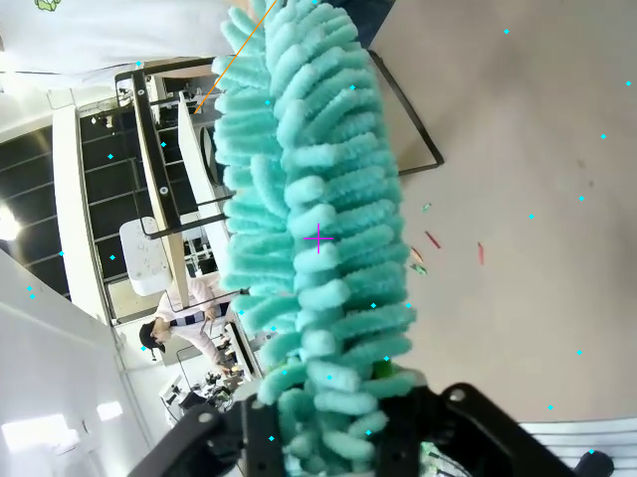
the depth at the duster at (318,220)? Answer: 10.1 cm
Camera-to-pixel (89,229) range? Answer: 529.5 cm
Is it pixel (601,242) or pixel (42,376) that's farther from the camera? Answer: pixel (42,376)
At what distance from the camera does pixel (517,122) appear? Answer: 32.2 cm
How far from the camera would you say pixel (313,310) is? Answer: 10.2 cm
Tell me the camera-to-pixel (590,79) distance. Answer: 23.0 cm
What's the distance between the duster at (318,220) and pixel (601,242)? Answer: 32.4 cm
